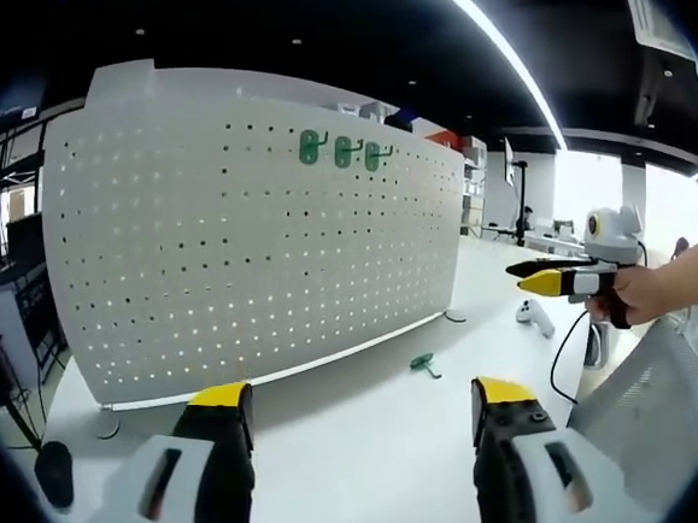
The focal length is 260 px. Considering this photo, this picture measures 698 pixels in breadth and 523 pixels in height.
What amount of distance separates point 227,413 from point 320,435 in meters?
0.222

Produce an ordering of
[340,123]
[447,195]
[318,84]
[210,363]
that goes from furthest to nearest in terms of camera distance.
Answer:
[318,84], [447,195], [340,123], [210,363]

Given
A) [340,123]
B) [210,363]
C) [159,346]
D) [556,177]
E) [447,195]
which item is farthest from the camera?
[556,177]

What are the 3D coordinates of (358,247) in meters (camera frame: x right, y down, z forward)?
(0.014, -0.020, 0.376)

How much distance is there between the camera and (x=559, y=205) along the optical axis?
3.882 metres

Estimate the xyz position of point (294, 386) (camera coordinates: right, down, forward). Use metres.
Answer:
(-0.079, 0.176, 0.326)

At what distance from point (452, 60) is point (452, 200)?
9.915 feet

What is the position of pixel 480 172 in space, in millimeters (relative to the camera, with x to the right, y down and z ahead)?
(2489, -1709, 4205)

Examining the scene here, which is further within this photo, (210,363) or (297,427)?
(210,363)

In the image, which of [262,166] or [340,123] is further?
[340,123]

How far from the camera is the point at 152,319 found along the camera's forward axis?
0.224 m

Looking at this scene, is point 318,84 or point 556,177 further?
point 556,177

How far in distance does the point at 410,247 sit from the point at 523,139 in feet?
18.766

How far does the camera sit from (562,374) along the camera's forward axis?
0.973ft

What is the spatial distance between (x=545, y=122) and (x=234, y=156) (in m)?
5.248

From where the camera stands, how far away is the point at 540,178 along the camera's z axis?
4.136m

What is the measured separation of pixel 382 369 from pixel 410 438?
5.57 inches

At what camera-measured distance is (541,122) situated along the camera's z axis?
313.6cm

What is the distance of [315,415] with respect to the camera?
0.902ft

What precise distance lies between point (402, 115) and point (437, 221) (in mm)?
3795

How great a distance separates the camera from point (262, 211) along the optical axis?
28.1 centimetres

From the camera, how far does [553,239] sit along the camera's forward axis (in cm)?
265.9

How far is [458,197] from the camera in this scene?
0.510 metres
